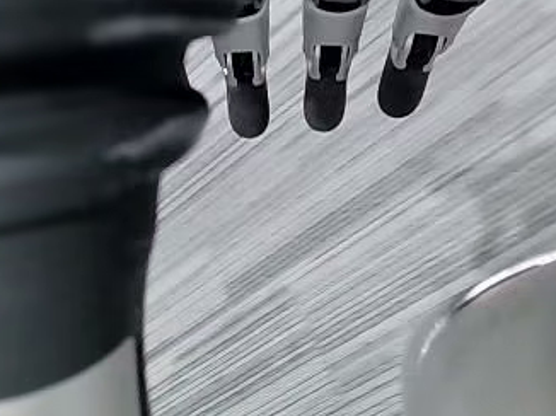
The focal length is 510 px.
Operator: I need to know which is nearer the camera, the spot at (550,183) or the spot at (353,244).
A. the spot at (550,183)
B. the spot at (353,244)
Robot: A
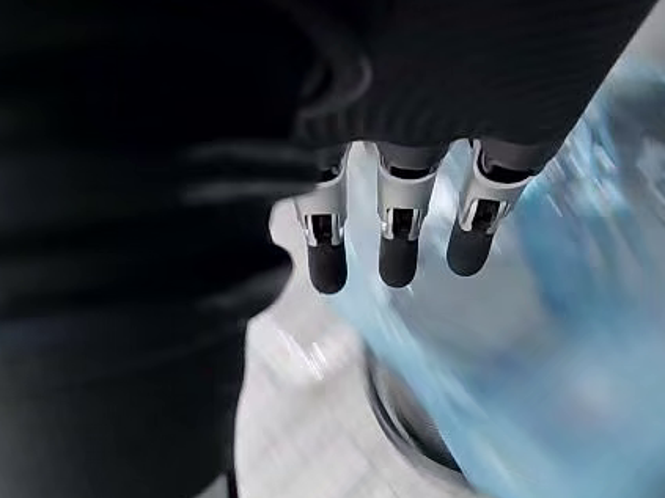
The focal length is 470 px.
Operator: I need to know which is nearer the camera, the spot at (58,220) or the spot at (411,126).
A. the spot at (411,126)
B. the spot at (58,220)
Robot: B
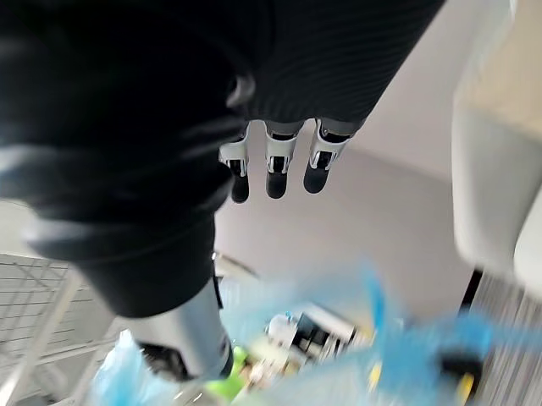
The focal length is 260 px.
Operator: I need to know which is nearer the camera, the spot at (172,264) or the spot at (215,288).
A. the spot at (172,264)
B. the spot at (215,288)
Robot: A
